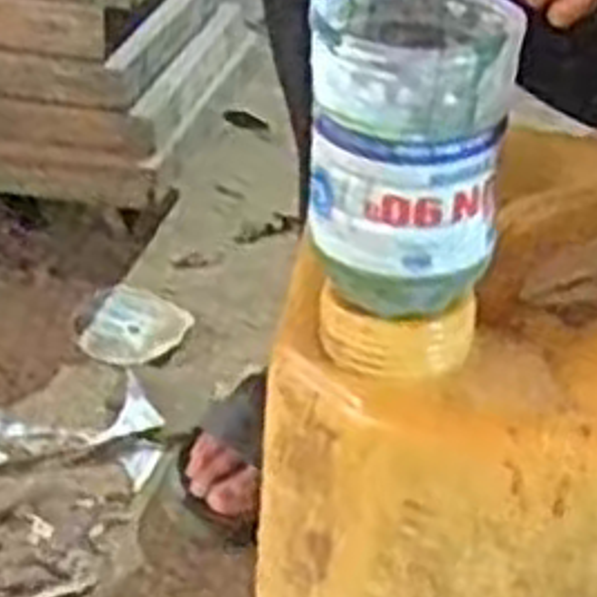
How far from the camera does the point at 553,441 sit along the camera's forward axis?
545 millimetres

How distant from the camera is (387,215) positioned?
1.692ft

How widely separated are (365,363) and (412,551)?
0.264 feet

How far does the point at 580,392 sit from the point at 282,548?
6.06 inches

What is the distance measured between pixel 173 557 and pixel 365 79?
22.07 inches

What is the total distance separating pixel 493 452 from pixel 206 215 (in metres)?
0.833

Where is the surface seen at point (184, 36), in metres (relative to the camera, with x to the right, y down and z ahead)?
(-0.099, -0.230, 1.293)

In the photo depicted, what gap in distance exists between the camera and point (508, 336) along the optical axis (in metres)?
0.590

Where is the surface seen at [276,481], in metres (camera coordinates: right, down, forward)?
(-0.010, 0.079, 0.611)

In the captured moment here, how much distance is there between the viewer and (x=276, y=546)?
630 mm

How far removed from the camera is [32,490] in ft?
3.441

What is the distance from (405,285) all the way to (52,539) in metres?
0.539

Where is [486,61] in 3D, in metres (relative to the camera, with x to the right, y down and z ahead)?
(0.064, -0.081, 0.490)

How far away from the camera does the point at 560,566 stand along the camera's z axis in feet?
1.878

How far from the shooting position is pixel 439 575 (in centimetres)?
58.0

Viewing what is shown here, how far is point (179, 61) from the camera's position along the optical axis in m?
1.276

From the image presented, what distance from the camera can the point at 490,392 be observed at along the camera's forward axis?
561 millimetres
